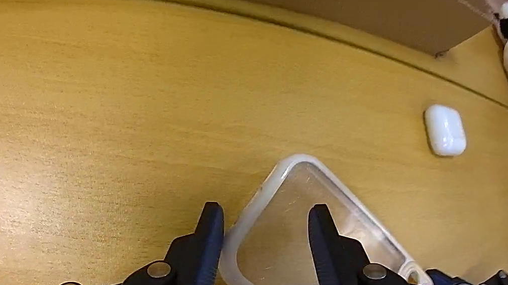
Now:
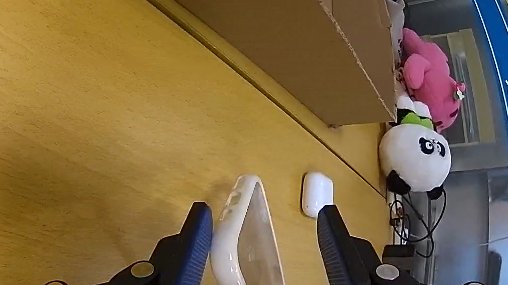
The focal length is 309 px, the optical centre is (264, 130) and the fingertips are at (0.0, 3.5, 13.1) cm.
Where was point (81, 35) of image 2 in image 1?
[130, 54]
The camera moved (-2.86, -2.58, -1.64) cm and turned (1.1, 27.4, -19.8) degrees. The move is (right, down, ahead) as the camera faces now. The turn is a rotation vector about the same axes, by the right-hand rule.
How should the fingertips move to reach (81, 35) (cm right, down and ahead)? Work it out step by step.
Match in image 1: (130, 54)
Lens distortion: too large to triangulate
Estimated depth ≈ 12.1 cm
Right of the camera ≈ -8.5 cm
Down from the camera ≈ -4.5 cm
From the fingertips = (right, down, depth) - fingertips = (-8.5, -4.5, 12.1) - (0.0, 3.5, 13.1) = (-8.5, -8.0, -1.0) cm
Would the fingertips close on that exact spot? no
